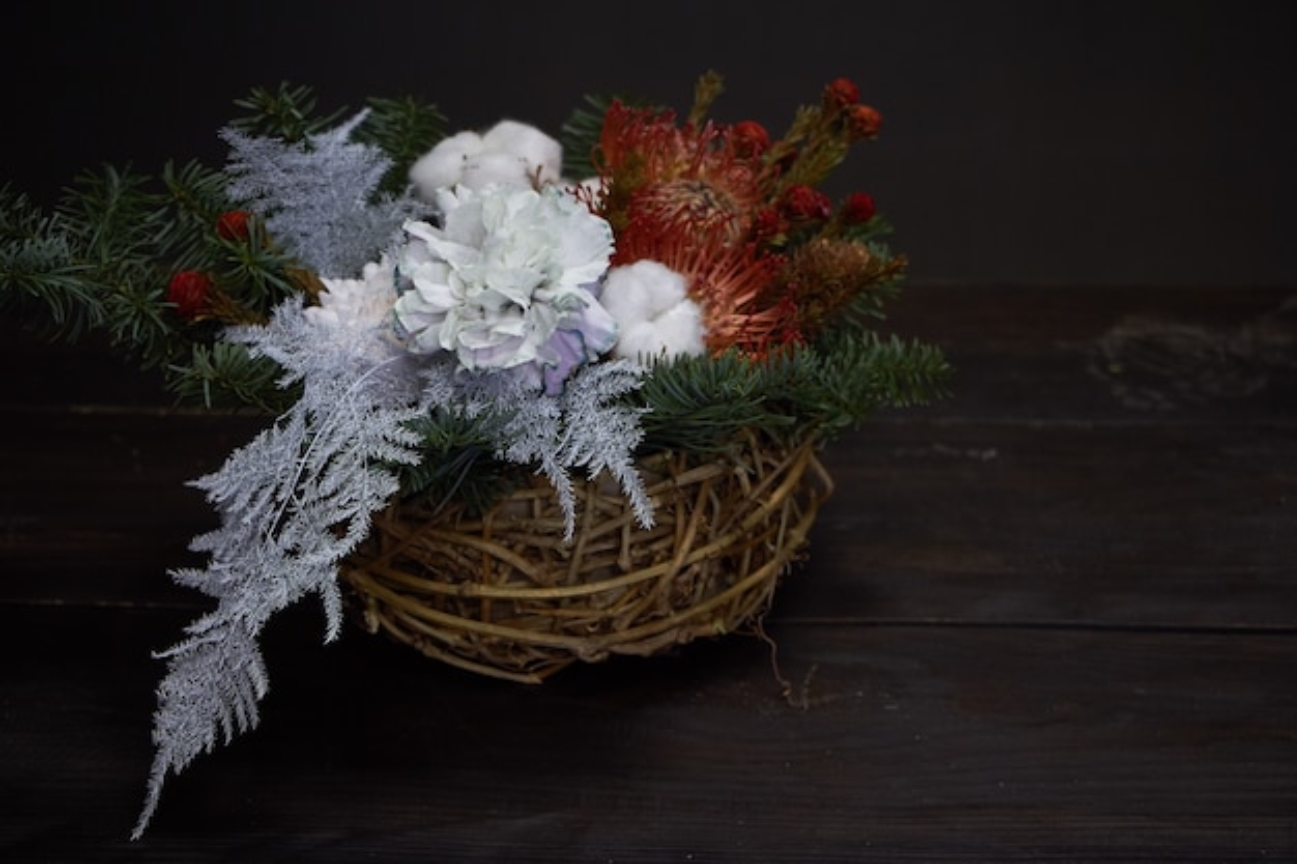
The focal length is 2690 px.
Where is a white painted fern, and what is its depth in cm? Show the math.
Location: (342, 494)
Opposite edges: (135, 829), (628, 361)
Size in pixels = √((628 − 135)² + (829 − 361)²) = 680 px
Real size ≈ 23.1 cm
Distance from the camera = focal length × real size ÷ size in pixels = 2690 × 23.1 ÷ 680 = 91.4 cm
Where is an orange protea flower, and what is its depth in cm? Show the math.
Location: (695, 216)
Opposite edges: (620, 104), (771, 342)
Size in pixels = √((771 − 620)² + (342 − 104)²) = 282 px
Real size ≈ 10.5 cm
Distance from the camera = focal length × real size ÷ size in pixels = 2690 × 10.5 ÷ 282 = 100.2 cm
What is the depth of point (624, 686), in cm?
99.3
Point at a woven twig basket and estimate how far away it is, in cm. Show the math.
Location: (595, 572)
Opposite edges: (359, 610), (831, 490)
Size in pixels = √((831 − 359)² + (610 − 490)²) = 487 px
Real size ≈ 17.6 cm
Distance from the camera = focal length × real size ÷ size in pixels = 2690 × 17.6 ÷ 487 = 97.2 cm
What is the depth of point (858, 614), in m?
1.048
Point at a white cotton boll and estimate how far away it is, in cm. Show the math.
Location: (653, 311)
Opposite edges: (612, 270), (690, 353)
Size in pixels = √((690 − 612)² + (353 − 270)²) = 114 px
Real size ≈ 4.0 cm
Distance from the camera = focal length × real size ÷ size in pixels = 2690 × 4.0 ÷ 114 = 94.4 cm
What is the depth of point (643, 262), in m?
0.951
